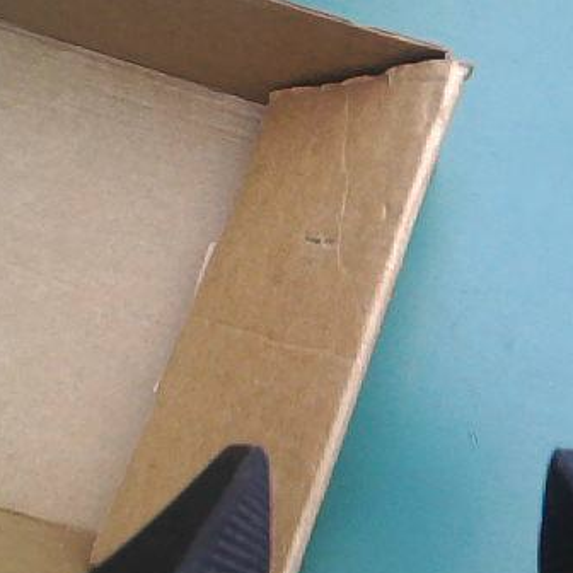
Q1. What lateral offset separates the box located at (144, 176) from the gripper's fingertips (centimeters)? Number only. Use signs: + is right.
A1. -9.9

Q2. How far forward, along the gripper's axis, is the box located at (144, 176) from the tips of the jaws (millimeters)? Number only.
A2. 214

